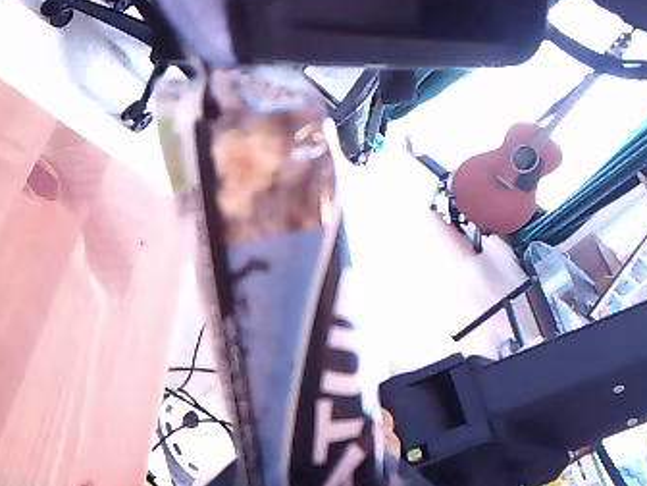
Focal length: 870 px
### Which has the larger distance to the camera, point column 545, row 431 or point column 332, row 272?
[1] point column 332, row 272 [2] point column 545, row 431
[2] point column 545, row 431

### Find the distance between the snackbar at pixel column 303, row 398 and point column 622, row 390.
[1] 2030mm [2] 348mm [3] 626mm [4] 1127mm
[2] 348mm

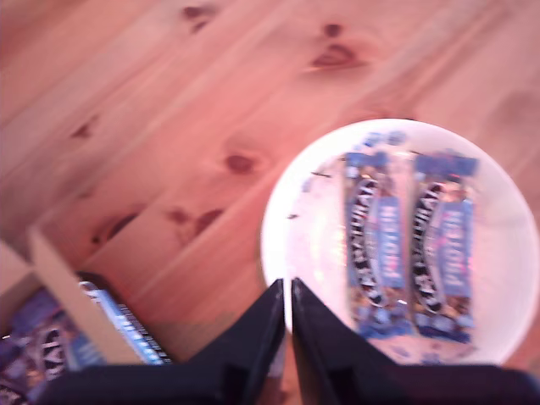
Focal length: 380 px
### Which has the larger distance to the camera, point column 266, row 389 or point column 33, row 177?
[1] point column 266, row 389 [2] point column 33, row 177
[2] point column 33, row 177

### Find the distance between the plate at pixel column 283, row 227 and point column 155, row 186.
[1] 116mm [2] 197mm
[1] 116mm

